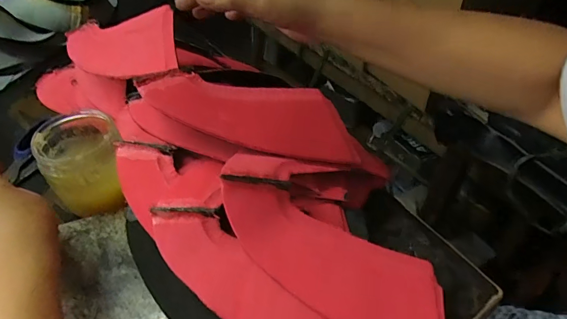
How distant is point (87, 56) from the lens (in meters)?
0.394

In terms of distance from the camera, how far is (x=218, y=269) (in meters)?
0.273

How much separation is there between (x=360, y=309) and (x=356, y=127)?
93.5cm

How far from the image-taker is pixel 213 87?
12.46 inches

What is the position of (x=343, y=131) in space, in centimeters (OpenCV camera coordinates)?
(5.4, -2.5, 35.0)

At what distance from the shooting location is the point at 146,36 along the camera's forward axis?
34.6 centimetres

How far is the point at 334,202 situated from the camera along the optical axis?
0.316 m

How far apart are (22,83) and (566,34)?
668 millimetres

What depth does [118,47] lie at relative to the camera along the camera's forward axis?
36.9 centimetres

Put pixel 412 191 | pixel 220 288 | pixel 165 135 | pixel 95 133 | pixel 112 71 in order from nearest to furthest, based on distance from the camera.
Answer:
pixel 220 288 → pixel 165 135 → pixel 112 71 → pixel 95 133 → pixel 412 191

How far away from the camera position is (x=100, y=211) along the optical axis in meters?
0.366

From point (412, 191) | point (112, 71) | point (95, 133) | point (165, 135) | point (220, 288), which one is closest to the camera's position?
point (220, 288)

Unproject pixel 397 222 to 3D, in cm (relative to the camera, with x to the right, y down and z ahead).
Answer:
(10.7, 5.9, 36.8)

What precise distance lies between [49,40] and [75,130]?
0.307 m

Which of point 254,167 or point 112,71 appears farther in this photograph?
point 112,71

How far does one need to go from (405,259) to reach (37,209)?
277 mm

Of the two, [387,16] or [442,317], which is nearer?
[442,317]

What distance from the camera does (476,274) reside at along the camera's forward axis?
0.326 m

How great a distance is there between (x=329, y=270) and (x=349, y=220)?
54 mm

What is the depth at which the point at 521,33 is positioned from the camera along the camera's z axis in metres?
0.334

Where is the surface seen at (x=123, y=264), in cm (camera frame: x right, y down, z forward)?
(-13.4, 8.8, 32.8)

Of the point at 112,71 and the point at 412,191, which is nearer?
the point at 112,71

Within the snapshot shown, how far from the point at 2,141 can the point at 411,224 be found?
0.487 meters
